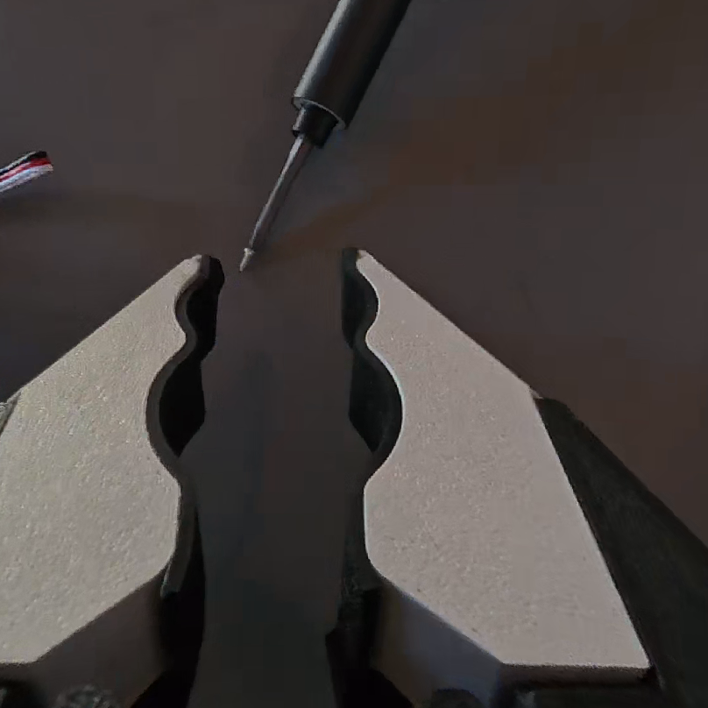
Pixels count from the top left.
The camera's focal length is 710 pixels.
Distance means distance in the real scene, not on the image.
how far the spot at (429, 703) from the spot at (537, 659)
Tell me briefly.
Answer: Around 0.5 in.
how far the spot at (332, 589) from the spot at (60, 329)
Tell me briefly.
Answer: Around 3.6 in.
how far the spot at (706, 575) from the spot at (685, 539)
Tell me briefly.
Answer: Around 0.2 in.
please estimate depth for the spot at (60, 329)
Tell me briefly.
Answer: 6.8 in, roughly.
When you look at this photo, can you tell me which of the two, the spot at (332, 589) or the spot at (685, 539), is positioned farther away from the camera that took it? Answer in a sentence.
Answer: I think the spot at (332, 589).
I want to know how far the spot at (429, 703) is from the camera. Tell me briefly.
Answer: Approximately 2.5 in.
